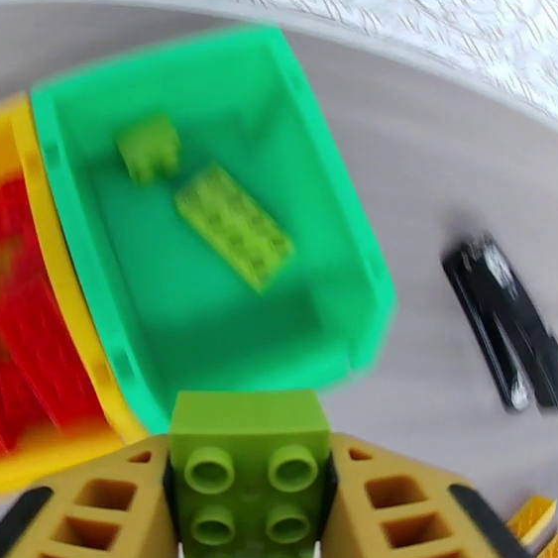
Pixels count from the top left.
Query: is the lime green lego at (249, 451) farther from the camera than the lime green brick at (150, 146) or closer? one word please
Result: closer
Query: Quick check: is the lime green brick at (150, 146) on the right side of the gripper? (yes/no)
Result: No
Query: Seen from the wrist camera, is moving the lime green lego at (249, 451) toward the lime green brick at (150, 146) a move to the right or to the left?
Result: left
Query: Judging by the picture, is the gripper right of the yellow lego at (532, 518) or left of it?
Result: left
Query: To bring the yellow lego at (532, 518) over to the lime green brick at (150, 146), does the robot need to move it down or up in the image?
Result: up
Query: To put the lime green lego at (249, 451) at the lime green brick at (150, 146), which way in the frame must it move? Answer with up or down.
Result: up
